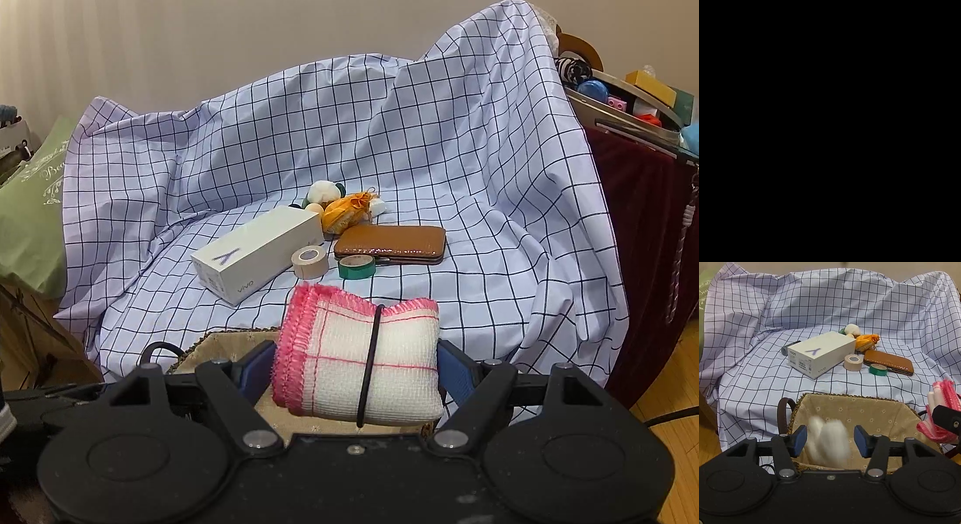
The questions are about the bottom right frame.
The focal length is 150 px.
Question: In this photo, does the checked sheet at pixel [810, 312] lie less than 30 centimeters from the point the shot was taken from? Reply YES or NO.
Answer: NO.

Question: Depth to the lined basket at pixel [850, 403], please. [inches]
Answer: 12.0 inches.

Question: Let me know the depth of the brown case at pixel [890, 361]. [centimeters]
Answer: 40.1 centimeters.

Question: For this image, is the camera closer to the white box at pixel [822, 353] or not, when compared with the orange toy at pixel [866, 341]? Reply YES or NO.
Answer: YES.

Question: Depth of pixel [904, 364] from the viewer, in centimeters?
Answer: 39.2 centimeters.

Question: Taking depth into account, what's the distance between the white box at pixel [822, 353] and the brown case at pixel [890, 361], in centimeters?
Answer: 20.4 centimeters.

